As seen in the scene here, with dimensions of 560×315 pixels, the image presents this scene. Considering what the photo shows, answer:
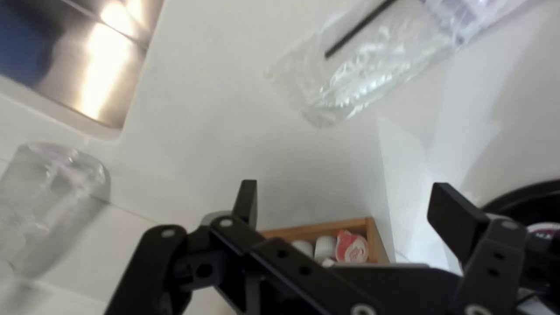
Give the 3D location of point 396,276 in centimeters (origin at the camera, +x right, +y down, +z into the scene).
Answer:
(3.2, 3.4, 9.1)

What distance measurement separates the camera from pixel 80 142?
31.1 centimetres

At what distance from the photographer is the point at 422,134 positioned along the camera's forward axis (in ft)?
0.84

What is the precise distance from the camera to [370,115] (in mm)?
248

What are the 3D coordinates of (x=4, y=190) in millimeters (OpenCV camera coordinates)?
(-311, 36, 360)

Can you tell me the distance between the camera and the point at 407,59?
0.21 meters

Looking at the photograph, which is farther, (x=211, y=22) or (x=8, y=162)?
(x=8, y=162)

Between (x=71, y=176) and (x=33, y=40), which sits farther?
(x=71, y=176)

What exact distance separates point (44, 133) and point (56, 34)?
0.392ft

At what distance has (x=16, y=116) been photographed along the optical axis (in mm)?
297

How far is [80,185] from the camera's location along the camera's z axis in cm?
35.5

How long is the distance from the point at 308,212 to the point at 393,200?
0.09 meters

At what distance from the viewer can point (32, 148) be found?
1.068ft

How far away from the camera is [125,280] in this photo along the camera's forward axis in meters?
0.09

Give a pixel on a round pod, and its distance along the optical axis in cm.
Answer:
(352,249), 32.5 cm

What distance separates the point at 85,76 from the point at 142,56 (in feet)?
0.19

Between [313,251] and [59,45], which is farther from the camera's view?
[313,251]

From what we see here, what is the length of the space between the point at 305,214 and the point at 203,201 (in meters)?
0.11

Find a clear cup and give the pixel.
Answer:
[52,192]
